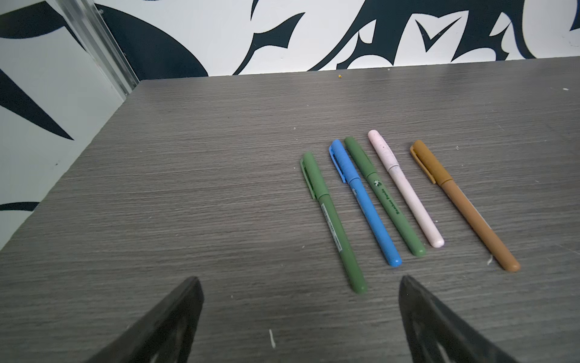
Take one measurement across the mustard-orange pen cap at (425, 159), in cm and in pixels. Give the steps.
Real size ≈ 5.3 cm
Edge pixels: (413, 144), (444, 182)
Apparent size = √((444 − 413)² + (182 − 144)²) = 49 px
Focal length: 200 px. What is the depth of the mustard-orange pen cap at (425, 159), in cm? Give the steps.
Depth = focal length × real size ÷ apparent size = 200 × 5.3 ÷ 49 = 21.6 cm
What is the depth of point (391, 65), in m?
0.43
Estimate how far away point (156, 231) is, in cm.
19.0
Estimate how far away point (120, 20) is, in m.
0.35
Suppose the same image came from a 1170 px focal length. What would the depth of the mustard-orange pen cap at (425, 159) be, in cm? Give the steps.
Depth = focal length × real size ÷ apparent size = 1170 × 5.3 ÷ 49 = 126.6 cm
